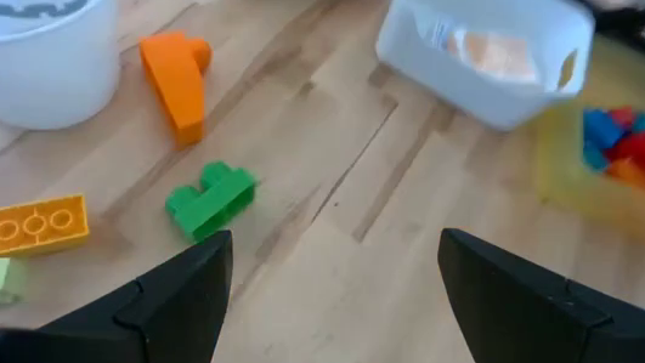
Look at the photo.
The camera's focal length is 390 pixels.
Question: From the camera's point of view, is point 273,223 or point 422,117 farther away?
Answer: point 422,117

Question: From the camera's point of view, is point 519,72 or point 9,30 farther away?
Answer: point 519,72

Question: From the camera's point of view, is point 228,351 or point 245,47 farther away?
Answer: point 245,47

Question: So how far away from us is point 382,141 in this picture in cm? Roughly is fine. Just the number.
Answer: 39

